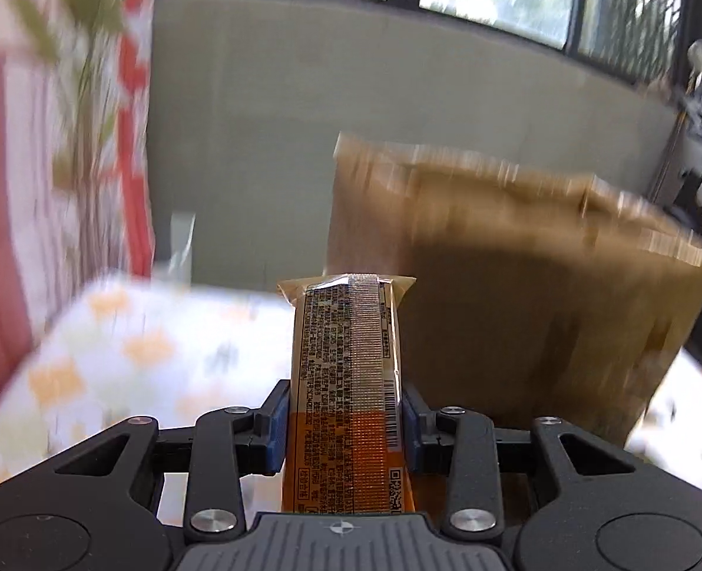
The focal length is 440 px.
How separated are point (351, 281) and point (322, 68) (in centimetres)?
136.3

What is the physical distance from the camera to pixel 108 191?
60.2 centimetres

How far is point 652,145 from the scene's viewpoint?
63.52 inches

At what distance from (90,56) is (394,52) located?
1.10 meters

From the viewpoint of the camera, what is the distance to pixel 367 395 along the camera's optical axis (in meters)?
0.12

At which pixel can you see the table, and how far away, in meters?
[128,360], 0.412 meters

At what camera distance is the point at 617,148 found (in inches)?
63.25

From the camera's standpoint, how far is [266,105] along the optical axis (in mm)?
1337

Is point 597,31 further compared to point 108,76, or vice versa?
point 597,31

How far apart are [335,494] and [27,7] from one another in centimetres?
50.7

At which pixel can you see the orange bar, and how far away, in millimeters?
(346, 389), 124 millimeters

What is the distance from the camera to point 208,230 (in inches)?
59.27

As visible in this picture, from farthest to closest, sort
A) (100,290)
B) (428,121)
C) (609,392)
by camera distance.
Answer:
1. (428,121)
2. (100,290)
3. (609,392)

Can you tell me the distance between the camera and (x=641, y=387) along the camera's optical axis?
333mm

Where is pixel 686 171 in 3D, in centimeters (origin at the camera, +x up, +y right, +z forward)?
(45.1, 132.4, 132.1)

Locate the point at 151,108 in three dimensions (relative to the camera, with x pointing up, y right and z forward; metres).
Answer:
(0.581, -0.652, 1.259)

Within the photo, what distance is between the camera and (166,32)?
1.15 m

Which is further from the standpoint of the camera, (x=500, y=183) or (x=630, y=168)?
(x=630, y=168)

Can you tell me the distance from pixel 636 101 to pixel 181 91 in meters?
1.82
